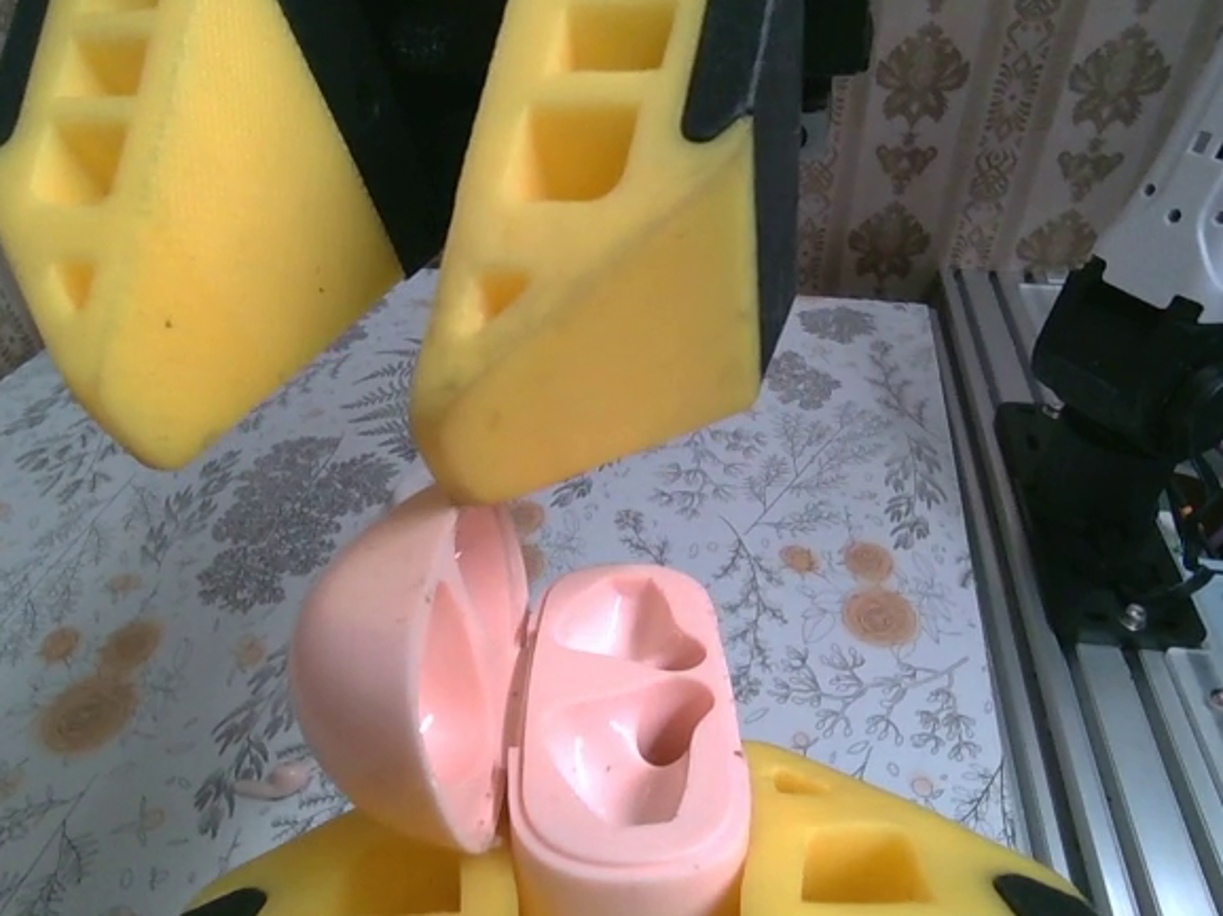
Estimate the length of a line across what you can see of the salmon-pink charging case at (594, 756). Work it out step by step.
True span ≈ 4.3 cm
Endpoints: (359, 540), (737, 888)
Apparent span = √((737 − 359)² + (888 − 540)²) = 514 px
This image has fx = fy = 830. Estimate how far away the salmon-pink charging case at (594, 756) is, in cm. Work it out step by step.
Distance = focal length × true span / apparent span = 830 × 4.3 / 514 = 6.9 cm
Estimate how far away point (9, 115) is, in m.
0.091
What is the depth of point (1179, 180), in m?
0.349
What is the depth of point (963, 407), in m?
0.574
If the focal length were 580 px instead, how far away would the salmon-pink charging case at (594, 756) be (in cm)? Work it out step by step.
Distance = focal length × true span / apparent span = 580 × 4.3 / 514 = 4.9 cm
